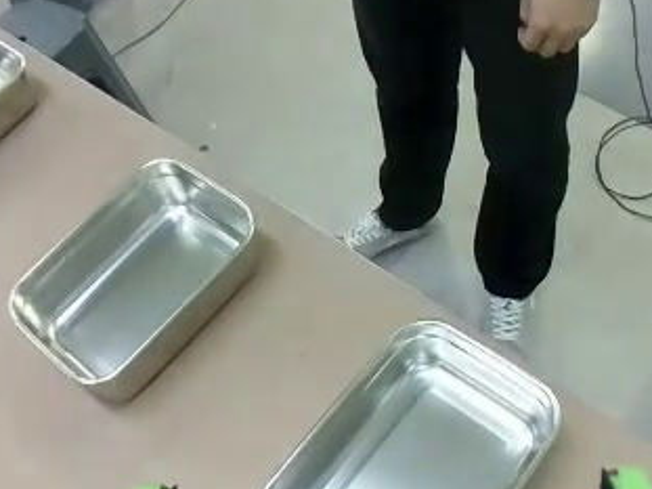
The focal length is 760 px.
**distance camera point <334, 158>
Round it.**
around 188 cm

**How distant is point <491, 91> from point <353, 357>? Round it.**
around 63 cm

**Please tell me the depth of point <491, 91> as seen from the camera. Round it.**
around 106 cm

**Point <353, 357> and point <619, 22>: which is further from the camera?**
point <619, 22>

